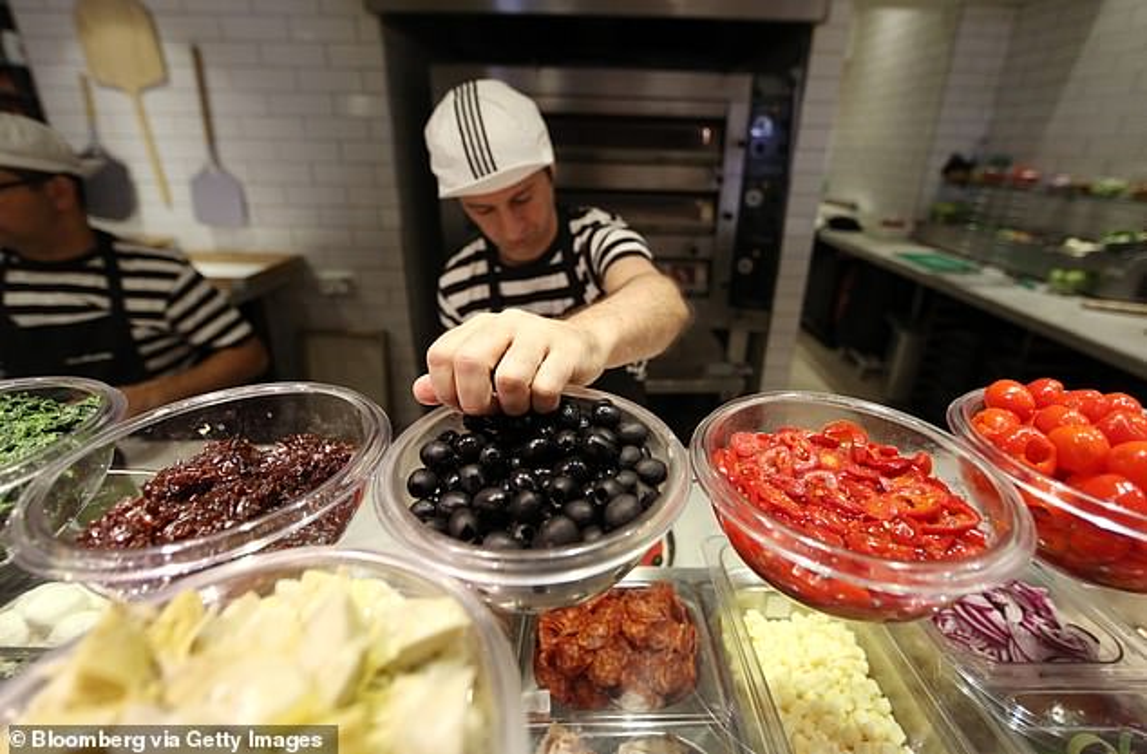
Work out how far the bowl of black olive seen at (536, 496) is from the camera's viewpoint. The camera is 50.9 cm from the bowl of black olive seen at (536, 496).
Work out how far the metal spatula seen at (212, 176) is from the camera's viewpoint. The camera is 201.2 cm from the metal spatula seen at (212, 176).
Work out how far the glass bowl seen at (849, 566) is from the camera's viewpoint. The camera is 47.4 cm from the glass bowl seen at (849, 566).
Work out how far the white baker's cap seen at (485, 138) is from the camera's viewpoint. The camera is 110.2 cm from the white baker's cap seen at (485, 138).
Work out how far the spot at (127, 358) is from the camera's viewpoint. The camera is 137.1 cm from the spot at (127, 358).
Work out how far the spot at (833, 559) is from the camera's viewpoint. The camera is 47.8 cm from the spot at (833, 559).
